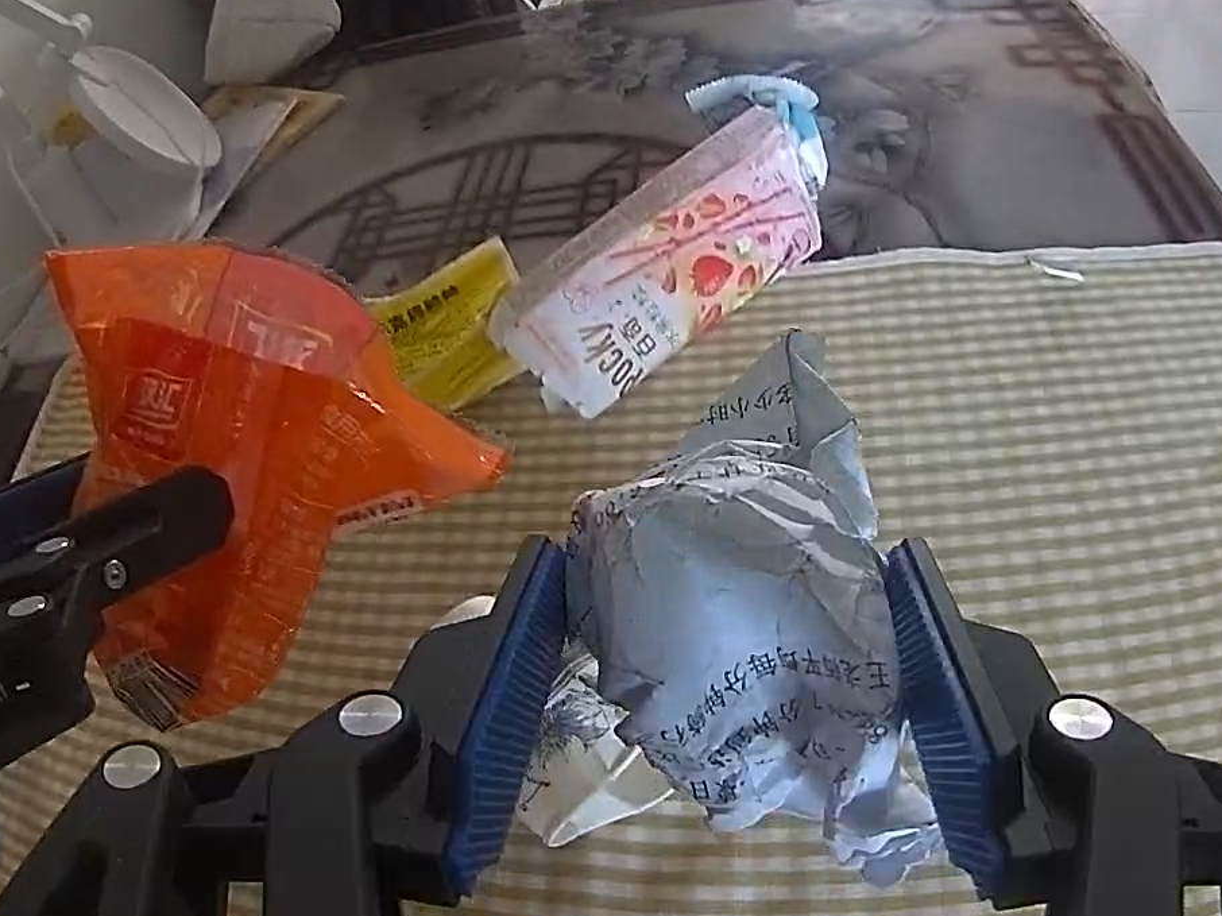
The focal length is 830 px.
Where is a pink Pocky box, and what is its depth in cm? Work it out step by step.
Location: (669, 271)
Edges: (618, 204), (711, 327)
Span in pixels = sqrt((711 - 618)^2 + (327 - 204)^2) = 154 px
True span ≈ 7.1 cm
Distance = focal length * true span / span in pixels = 830 * 7.1 / 154 = 38.3 cm
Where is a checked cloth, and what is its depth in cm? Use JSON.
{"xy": [1128, 528], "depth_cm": 29.6}
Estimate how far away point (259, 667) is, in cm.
15.4
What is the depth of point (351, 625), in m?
0.311
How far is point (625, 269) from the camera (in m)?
0.359
